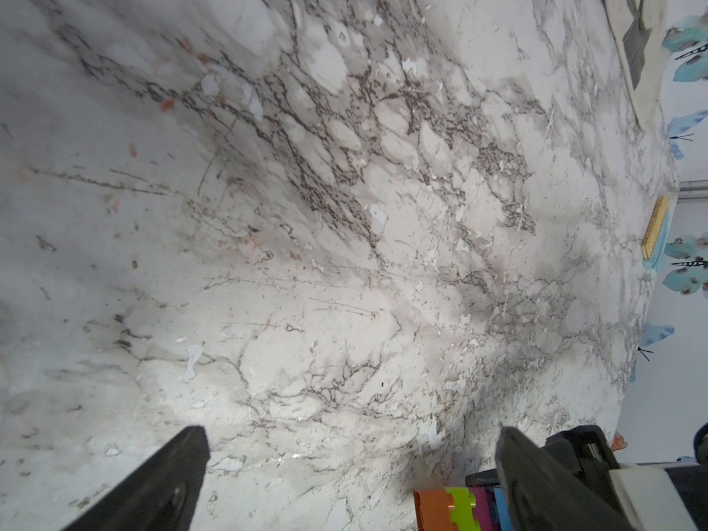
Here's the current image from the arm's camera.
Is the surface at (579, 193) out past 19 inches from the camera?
No.
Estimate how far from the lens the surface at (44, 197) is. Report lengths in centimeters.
~9.9 centimeters.
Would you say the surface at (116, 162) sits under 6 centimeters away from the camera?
No.
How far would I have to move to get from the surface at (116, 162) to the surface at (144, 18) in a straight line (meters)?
~0.050 meters.
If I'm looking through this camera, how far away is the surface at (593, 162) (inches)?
~14.2 inches.
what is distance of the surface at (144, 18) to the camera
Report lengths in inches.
~4.3 inches.
